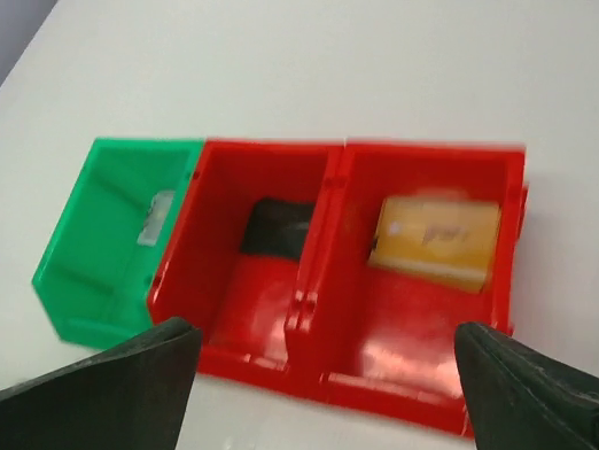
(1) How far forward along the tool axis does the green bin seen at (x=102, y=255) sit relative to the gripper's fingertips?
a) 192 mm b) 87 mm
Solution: a)
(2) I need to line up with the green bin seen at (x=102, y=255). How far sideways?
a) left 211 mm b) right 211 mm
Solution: a)
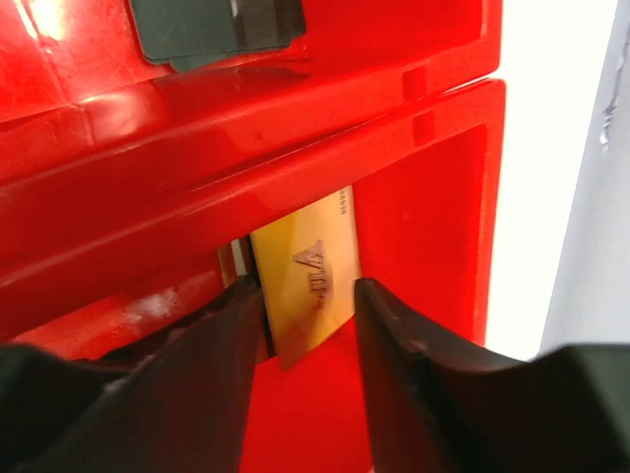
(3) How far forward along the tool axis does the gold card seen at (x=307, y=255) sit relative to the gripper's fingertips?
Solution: 8 mm
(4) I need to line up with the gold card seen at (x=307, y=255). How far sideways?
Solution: left 1 mm
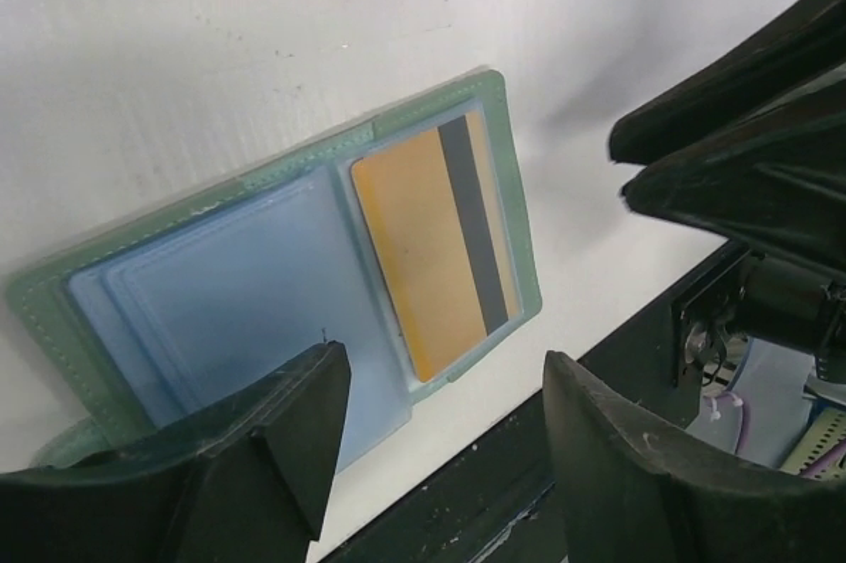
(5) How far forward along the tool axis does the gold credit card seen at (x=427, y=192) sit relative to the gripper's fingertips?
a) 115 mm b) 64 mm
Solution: b)
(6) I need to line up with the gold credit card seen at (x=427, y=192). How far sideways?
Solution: left 3 mm
